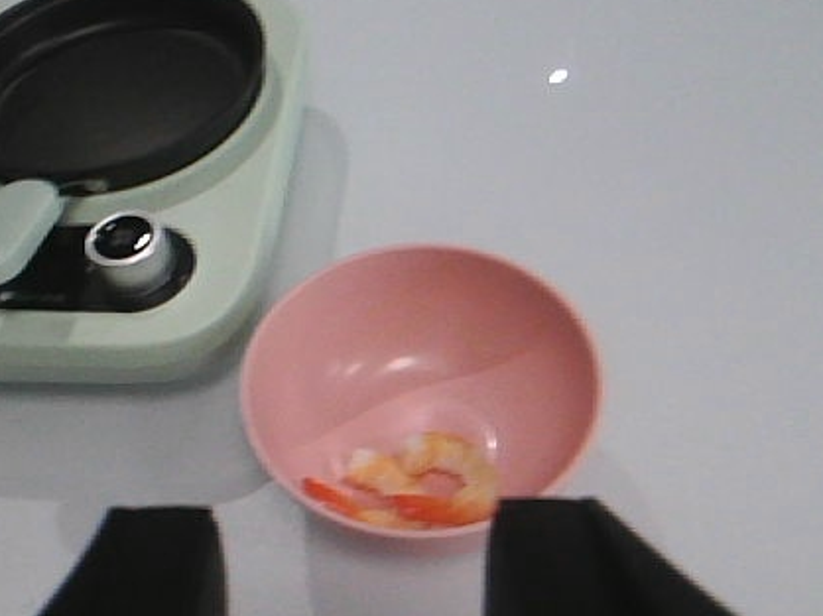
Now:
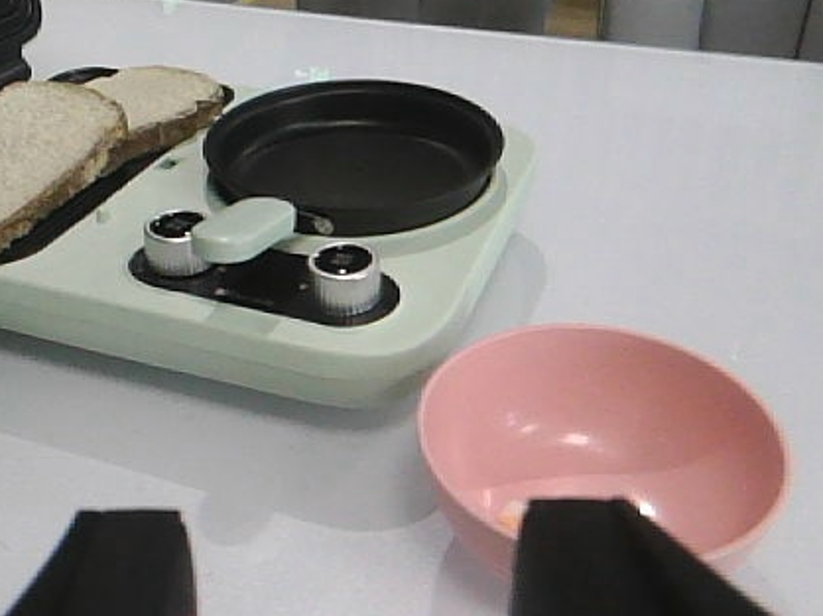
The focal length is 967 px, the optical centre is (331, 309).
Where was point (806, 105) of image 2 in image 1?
out of view
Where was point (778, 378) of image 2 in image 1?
[583, 219]
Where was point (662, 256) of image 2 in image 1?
[455, 98]
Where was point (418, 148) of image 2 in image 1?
[180, 44]
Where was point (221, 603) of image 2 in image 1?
out of view
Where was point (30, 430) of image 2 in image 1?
out of view
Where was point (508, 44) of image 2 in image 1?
out of view
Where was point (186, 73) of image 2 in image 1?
out of view
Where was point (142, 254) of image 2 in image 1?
out of view
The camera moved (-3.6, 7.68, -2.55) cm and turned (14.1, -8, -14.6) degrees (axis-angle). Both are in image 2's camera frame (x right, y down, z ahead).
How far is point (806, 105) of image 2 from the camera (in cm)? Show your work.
Same point in image 1: out of view, so can't triangulate
Depth by eye ≈ 74.7 cm
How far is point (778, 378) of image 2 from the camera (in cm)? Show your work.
Same point in image 1: (583, 219)
Lens distortion: small
With the camera's turn undone = (583, 219) rotated by (-14.1, 8, 14.6) degrees = (723, 547)
Shift in y = 547 - 378 = 169 px
Pixels from centre = 547 - 309 = 238 px
Depth = (focal length · move down - pixels from centre · move ahead) / shift = (967 · 7.68 - 238 · (-2.55)) / 169 = (7426.56 - (-606.9)) / 169 = 8033.46 / 169 = 47.5 cm
